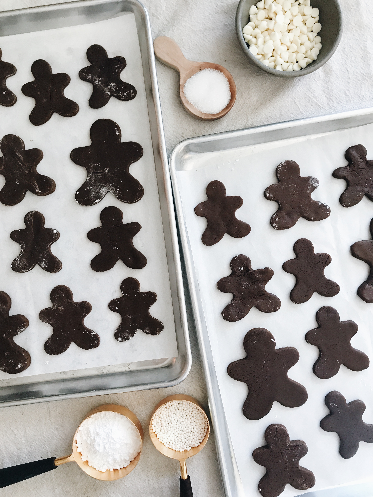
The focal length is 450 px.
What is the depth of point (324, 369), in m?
0.508
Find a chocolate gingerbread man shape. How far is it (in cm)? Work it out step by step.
Position in the image: (266, 375)
Opposite edges: (254, 328), (271, 407)
Apparent size = √((271 - 254)² + (407 - 328)²) = 81 px
Real size ≈ 9.2 cm
Distance = focal length × real size / apparent size = 450 × 9.2 / 81 = 51.1 cm
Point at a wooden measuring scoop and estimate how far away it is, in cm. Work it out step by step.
Position in the image: (187, 71)
Opposite edges: (156, 38), (227, 113)
Apparent size = √((227 - 156)² + (113 - 38)²) = 103 px
Real size ≈ 11.8 cm
Distance = focal length × real size / apparent size = 450 × 11.8 / 103 = 51.6 cm
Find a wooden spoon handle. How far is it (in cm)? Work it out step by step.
Position in the image: (171, 54)
Opposite edges: (155, 39), (189, 70)
Apparent size = √((189 - 155)² + (70 - 39)²) = 46 px
Real size ≈ 5.2 cm
Distance = focal length × real size / apparent size = 450 × 5.2 / 46 = 50.9 cm
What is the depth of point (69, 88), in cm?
50.6
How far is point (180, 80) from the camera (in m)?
0.513
